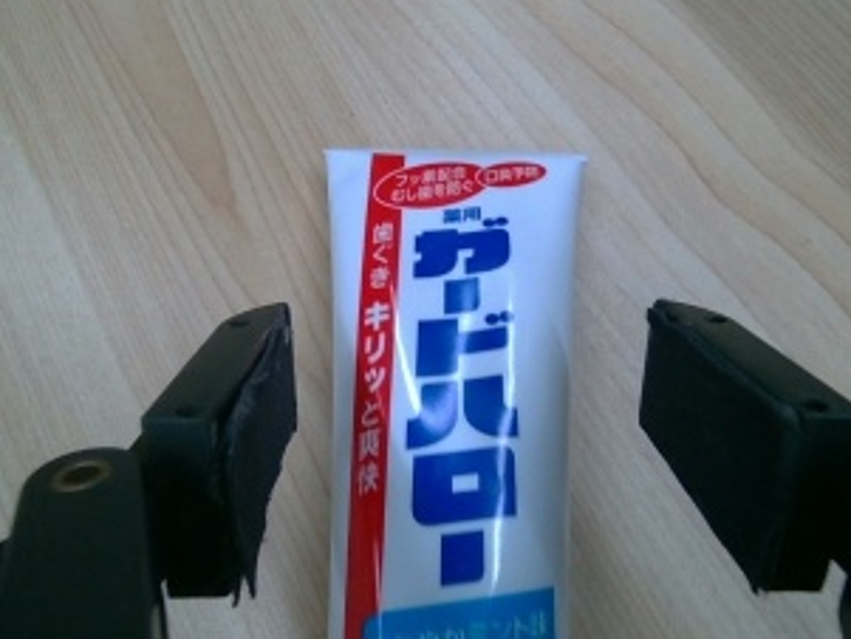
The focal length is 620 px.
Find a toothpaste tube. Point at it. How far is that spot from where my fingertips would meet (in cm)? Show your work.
Where the fingertips would meet: at (466, 335), depth ≈ 11.2 cm
Toothpaste tube: at (453, 221), depth ≈ 12.7 cm
Ahead = object depth - fingertip depth = 12.7 - 11.2 = 1.5 cm
Right of the fingertips ≈ -0.1 cm
Down from the fingertips ≈ -2.3 cm
Total distance = sqrt(ahead^2 + right^2 + down^2) = sqrt(1.5^2 + (-0.1)^2 + (-2.3)^2) = 2.7 cm
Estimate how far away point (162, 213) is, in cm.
15.2
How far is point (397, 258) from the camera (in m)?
0.124
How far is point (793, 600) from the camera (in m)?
0.128
